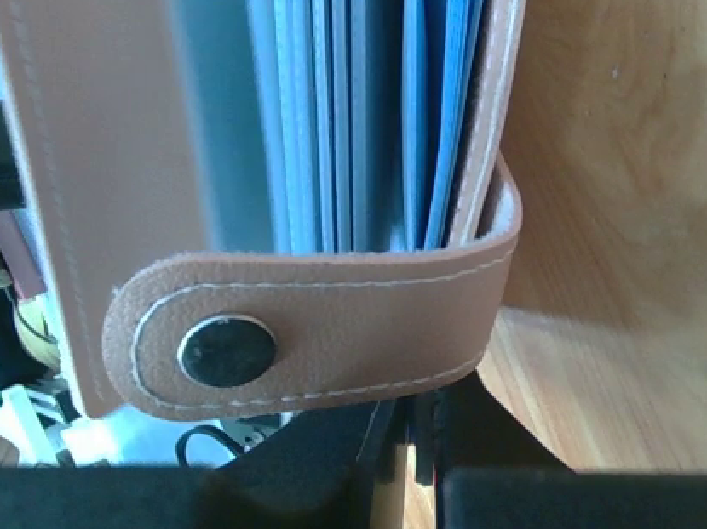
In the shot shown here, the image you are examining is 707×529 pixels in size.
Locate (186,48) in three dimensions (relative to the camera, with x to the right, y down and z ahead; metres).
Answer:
(-0.022, -0.029, 0.100)

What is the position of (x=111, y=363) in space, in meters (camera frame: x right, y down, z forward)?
(-0.024, 0.010, 0.077)

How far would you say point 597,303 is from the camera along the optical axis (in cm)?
14.0

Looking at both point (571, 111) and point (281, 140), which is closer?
point (281, 140)

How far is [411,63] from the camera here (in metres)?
0.091

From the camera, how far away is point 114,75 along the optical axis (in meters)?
0.099

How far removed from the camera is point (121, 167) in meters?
0.103

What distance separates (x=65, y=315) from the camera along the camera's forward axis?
0.372 feet

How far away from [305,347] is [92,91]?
4.6cm

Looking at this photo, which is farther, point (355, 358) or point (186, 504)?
point (355, 358)

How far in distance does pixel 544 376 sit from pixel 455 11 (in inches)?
3.88

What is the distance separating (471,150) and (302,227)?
26mm

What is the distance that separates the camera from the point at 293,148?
0.320ft

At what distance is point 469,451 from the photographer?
8.2 centimetres

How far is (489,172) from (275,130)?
29 mm

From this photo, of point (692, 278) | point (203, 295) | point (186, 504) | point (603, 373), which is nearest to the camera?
point (186, 504)

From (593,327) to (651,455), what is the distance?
2.8 centimetres

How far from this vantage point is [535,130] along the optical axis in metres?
0.137

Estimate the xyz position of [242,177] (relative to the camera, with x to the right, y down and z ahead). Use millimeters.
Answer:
(-15, -12, 107)

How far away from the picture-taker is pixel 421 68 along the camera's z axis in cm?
9.1

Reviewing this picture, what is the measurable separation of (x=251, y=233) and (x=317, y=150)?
0.062 feet

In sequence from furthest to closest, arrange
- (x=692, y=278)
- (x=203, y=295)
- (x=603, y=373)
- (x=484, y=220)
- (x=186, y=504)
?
(x=603, y=373) > (x=692, y=278) > (x=484, y=220) > (x=203, y=295) > (x=186, y=504)
